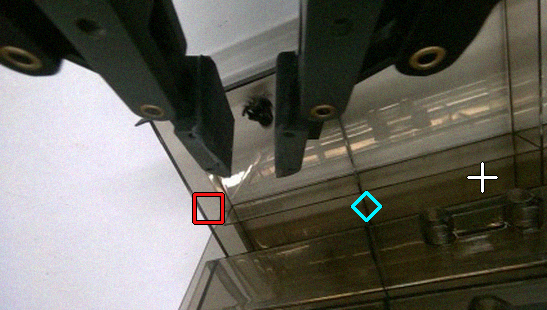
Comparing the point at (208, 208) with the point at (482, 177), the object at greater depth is the point at (208, 208).
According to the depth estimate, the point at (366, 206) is 6.2 inches from the camera.
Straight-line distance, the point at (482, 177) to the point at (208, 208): 5.9 inches.
